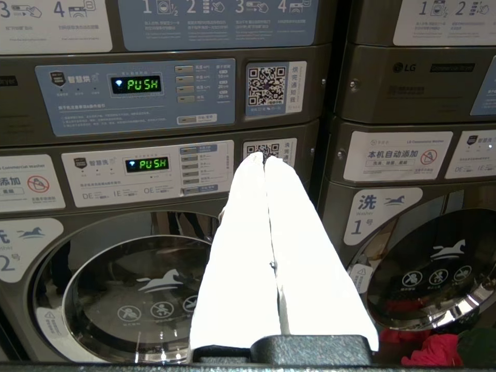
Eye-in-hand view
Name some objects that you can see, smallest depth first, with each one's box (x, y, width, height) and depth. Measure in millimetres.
red cloth: [401, 334, 61, 32]; 935 mm
red cloth: [379, 329, 52, 15]; 970 mm

